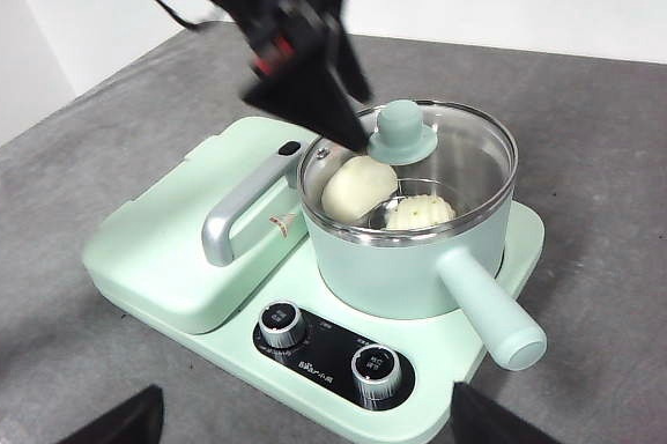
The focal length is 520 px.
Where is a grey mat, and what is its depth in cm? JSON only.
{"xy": [66, 185], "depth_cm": 72.6}
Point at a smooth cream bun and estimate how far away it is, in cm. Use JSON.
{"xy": [357, 187], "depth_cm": 41.2}
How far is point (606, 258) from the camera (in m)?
0.467
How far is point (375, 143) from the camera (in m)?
0.365
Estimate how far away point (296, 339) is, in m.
0.393
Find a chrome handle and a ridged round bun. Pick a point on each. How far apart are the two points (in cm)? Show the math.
Chrome handle: at (237, 211), depth ≈ 41.7 cm
Ridged round bun: at (422, 213), depth ≈ 37.7 cm
Difference in the image plane ≈ 13.9 cm
Depth difference = 41.7 - 37.7 = 4.0 cm
Total distance = √(difference in the image plane² + depth difference²) = √(13.9² + 4.0²) = 14.5 cm
